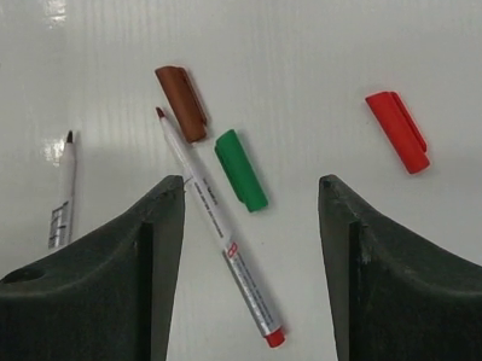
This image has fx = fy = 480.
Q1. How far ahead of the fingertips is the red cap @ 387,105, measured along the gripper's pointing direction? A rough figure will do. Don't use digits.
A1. Three inches.

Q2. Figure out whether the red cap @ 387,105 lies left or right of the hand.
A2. Right.

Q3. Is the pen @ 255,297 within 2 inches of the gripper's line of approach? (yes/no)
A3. No.

